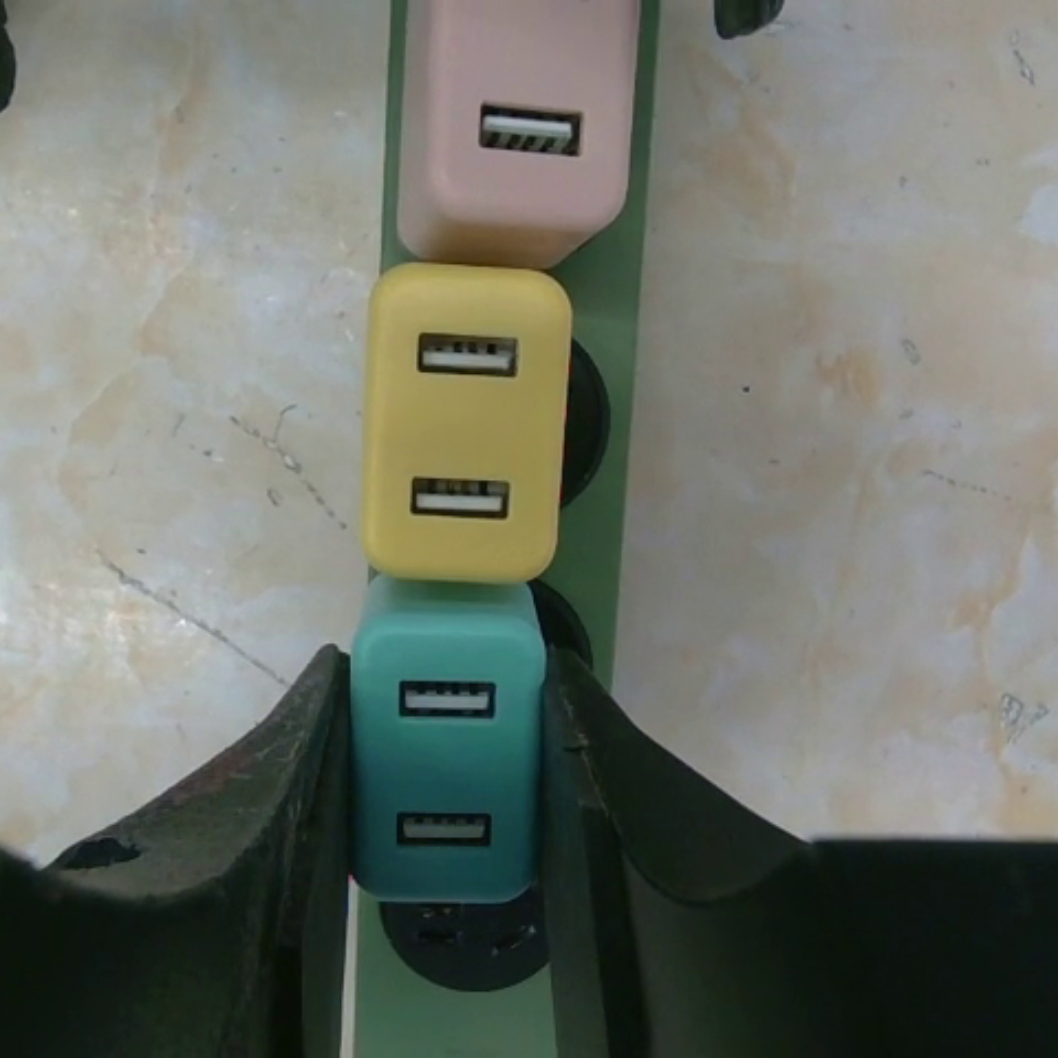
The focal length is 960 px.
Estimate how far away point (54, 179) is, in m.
0.18
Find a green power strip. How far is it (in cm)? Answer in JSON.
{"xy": [468, 1015], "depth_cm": 17.3}
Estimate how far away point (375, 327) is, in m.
0.12
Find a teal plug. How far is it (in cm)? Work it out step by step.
Position in the image: (448, 660)
Edge pixels: (437, 900), (452, 585)
Apparent size = sqrt((452 - 437)^2 + (900 - 585)^2) = 315 px
Physical size: about 4.2 cm
Distance from the camera = focal length * physical size / apparent size = 960 * 4.2 / 315 = 12.8 cm
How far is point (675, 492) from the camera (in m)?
0.20
